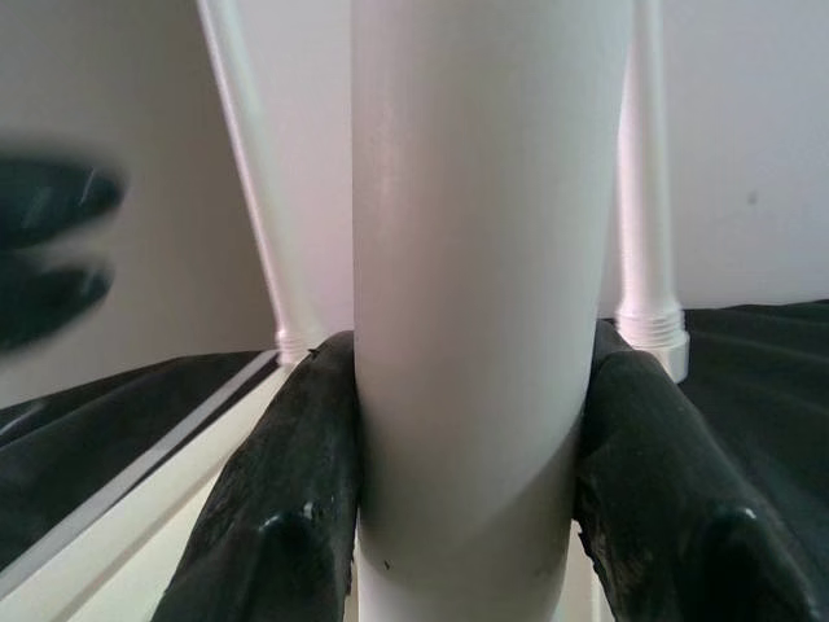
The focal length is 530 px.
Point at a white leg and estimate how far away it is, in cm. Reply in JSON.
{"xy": [487, 100], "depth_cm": 5.8}
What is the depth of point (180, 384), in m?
0.812
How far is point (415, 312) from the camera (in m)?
0.065
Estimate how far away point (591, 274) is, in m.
0.066
